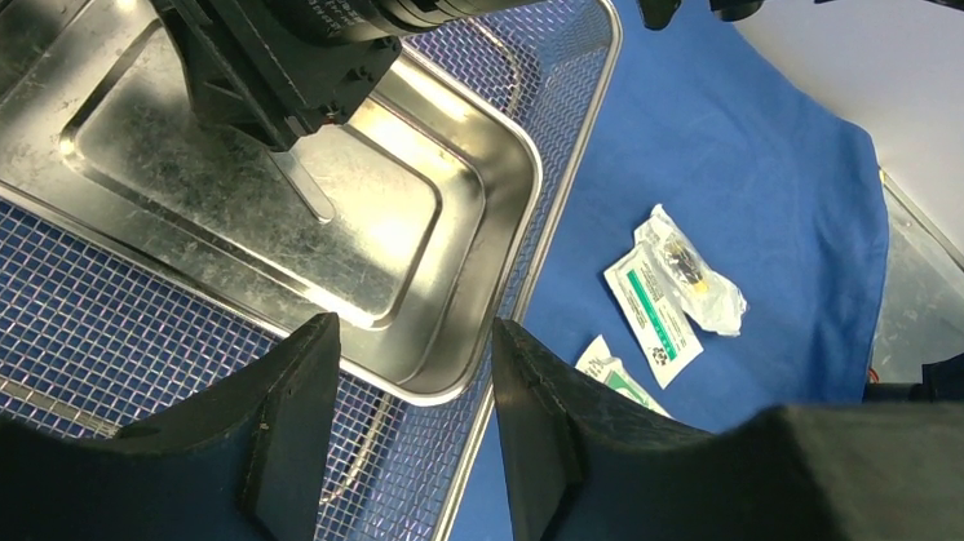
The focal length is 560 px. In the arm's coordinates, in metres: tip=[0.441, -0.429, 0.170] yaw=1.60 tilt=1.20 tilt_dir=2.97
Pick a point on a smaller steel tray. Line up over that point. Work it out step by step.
Smaller steel tray: pixel (51, 116)
Where the gripper would land: (289, 368)
Gap right in the image ~ -0.112 m
Gap up in the image ~ 0.100 m
Image right, in the arm's axes = (cos(yaw), sin(yaw)) = (cos(1.60), sin(1.60)) = (-0.029, 1.000)
Image up, in the arm's axes = (-sin(yaw), cos(yaw)) = (-1.000, -0.029)
Move = gap right * image right + gap up * image up = -0.112 * (-0.029, 1.000) + 0.100 * (-1.000, -0.029) = (-0.097, -0.115) m
Goal = tip + move = (0.441, -0.429) + (-0.097, -0.115) = (0.344, -0.544) m
Length of the move = sqrt((-0.097)**2 + (-0.115)**2) = 0.150 m
Lined up to begin with (within 0.02 m)? 0.150 >= 0.02, so no
